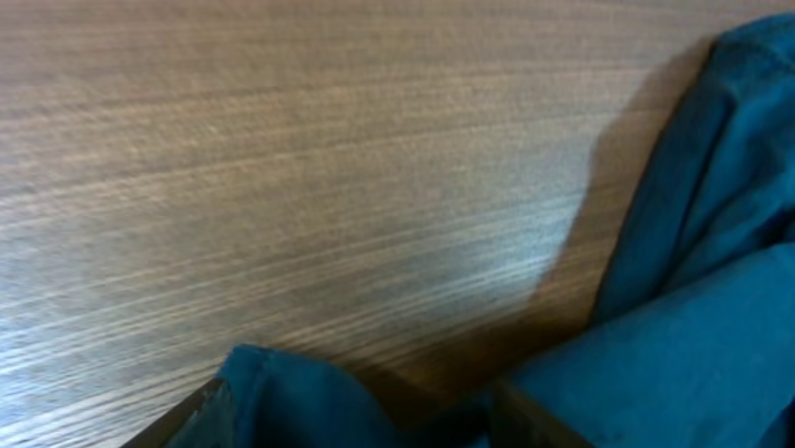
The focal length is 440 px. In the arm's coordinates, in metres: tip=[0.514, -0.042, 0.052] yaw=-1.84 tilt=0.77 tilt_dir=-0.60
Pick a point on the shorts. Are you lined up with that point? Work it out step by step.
Shorts: at (297, 418)
Spot straight below the gripper: (317, 386)
Offset right in the image ~ -0.006 m
Offset up in the image ~ -0.009 m
Image right, in the arm's axes = (cos(yaw), sin(yaw)) = (cos(-1.84), sin(-1.84)) = (-0.266, -0.964)
Image up, in the arm's axes = (-sin(yaw), cos(yaw)) = (0.964, -0.266)
Move = offset right * image right + offset up * image up = -0.006 * (-0.266, -0.964) + (-0.009) * (0.964, -0.266) = (-0.007, 0.008) m
New position = tip + move = (0.514, -0.042) + (-0.007, 0.008) = (0.507, -0.034) m
Length of the move = sqrt((-0.007)**2 + 0.008**2) = 0.011 m
Lined up (within 0.02 m)? 0.011 < 0.02, so yes
